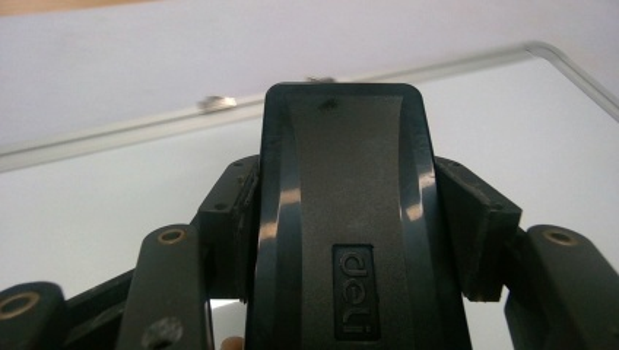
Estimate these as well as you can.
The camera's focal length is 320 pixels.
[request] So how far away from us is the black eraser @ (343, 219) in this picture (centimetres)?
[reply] 8.0 cm
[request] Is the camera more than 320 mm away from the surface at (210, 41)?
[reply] no
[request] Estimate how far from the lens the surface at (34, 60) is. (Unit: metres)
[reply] 0.219 m
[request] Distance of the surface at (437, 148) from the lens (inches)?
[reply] 7.8 in
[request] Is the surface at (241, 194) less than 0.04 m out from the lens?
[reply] no
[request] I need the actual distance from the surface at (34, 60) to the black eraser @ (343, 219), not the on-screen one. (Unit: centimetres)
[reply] 26.1 cm
